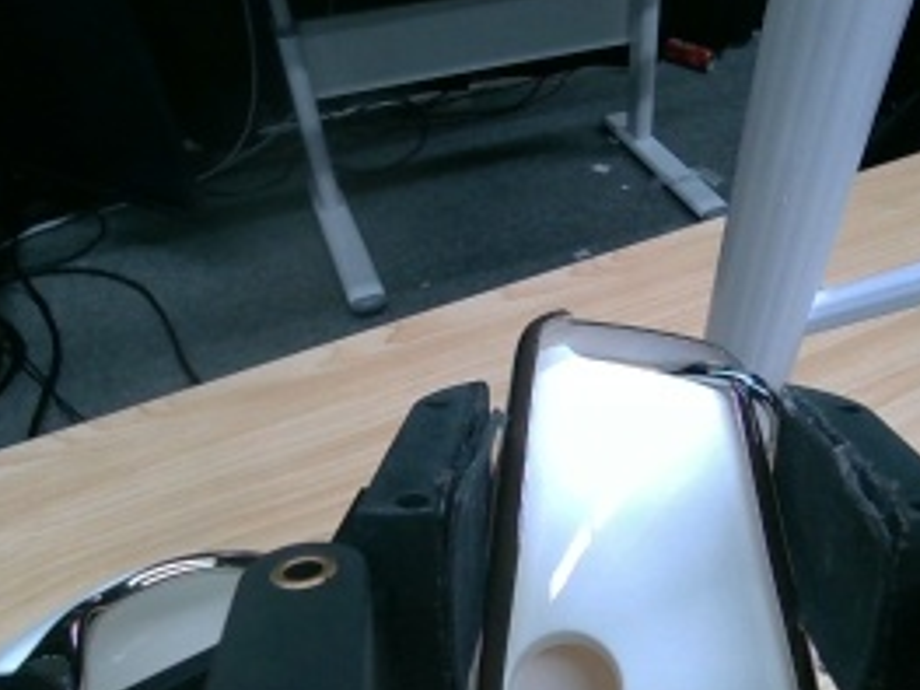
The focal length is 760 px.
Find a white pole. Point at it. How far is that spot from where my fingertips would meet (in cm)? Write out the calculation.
Where the fingertips would meet: at (624, 453), depth ≈ 11.4 cm
White pole: at (834, 22), depth ≈ 10.7 cm
Ahead = object depth − fingertip depth = 10.7 − 11.4 = -0.7 cm
Right of the fingertips ≈ 2.9 cm
Down from the fingertips ≈ -6.1 cm
Total distance = √(ahead² + right² + down²) = √((-0.7)² + 2.9² + (-6.1)²) = 6.8 cm
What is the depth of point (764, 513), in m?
0.086
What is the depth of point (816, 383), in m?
0.401
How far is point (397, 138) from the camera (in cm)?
188.8
